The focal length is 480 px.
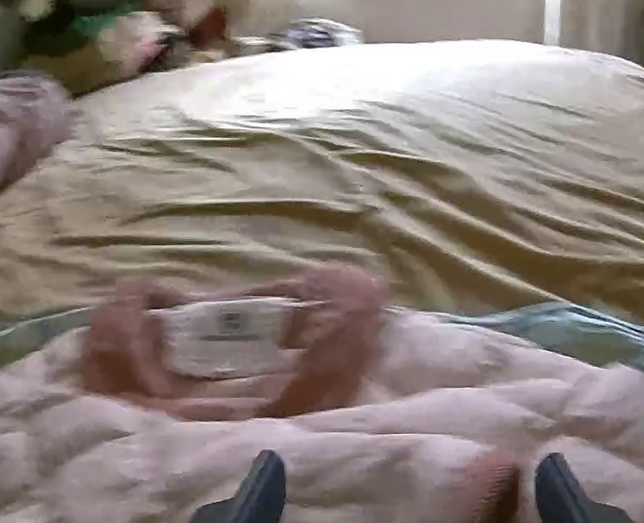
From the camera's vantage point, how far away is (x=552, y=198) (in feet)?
1.522

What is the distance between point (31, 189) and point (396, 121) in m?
0.711

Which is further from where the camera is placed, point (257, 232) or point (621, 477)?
point (257, 232)

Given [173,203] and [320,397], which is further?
[173,203]

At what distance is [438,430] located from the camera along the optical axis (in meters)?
0.209

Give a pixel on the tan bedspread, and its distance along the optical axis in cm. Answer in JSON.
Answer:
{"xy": [415, 164], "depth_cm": 56.4}

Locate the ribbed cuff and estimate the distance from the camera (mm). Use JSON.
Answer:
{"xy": [493, 492], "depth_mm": 166}

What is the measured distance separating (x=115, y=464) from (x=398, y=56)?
3.810 feet

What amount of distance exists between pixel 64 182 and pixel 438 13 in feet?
6.795

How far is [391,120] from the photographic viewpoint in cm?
71.9

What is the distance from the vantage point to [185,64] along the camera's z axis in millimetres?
1745

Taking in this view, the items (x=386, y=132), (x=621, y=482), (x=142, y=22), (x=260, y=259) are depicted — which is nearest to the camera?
(x=621, y=482)

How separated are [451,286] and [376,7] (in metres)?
2.303

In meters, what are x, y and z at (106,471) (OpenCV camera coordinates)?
(-0.113, 0.098, 0.207)

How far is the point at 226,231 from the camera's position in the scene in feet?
1.711

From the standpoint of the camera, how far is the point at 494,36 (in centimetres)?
219.1

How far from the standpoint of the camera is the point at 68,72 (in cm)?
154.5

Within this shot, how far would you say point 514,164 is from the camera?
54.9cm

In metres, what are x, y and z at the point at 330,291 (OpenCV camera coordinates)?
(0.006, 0.021, 0.337)
